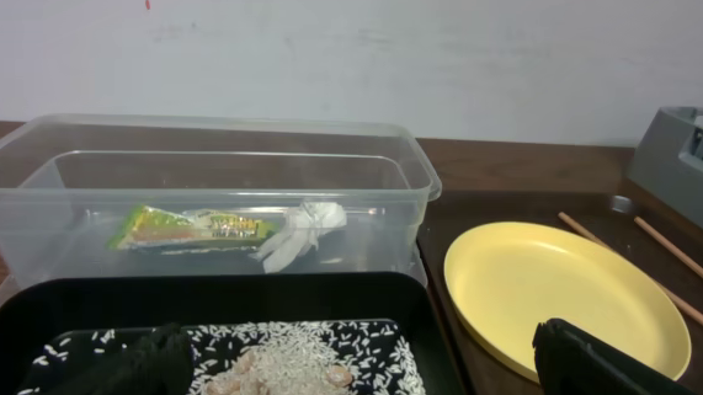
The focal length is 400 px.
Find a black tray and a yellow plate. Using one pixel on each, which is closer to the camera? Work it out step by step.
Black tray: pixel (64, 305), depth: about 26.1 cm
Yellow plate: pixel (532, 273), depth: about 36.1 cm
Comparison: 26.1 < 36.1
Answer: black tray
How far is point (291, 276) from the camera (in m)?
0.281
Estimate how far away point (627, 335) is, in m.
0.307
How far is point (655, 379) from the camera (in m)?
0.062
